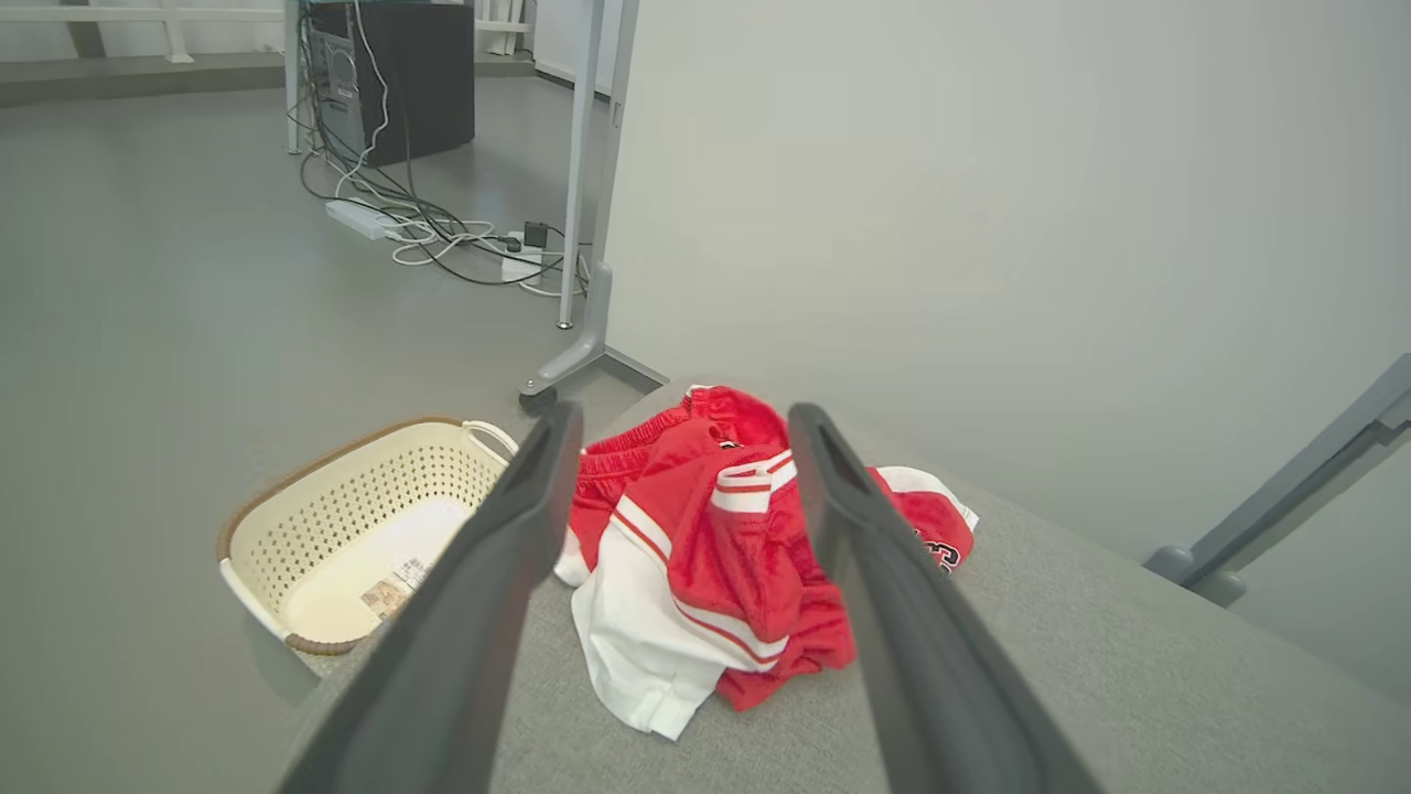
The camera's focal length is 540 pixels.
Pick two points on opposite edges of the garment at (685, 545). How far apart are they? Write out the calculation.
Physical size ≈ 20.7 cm
Opposite edges: (645, 422), (738, 708)
Apparent size = √((738 - 645)² + (708 - 422)²) = 301 px
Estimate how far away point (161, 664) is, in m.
0.57
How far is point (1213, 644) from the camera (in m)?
0.41
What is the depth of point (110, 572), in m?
0.63
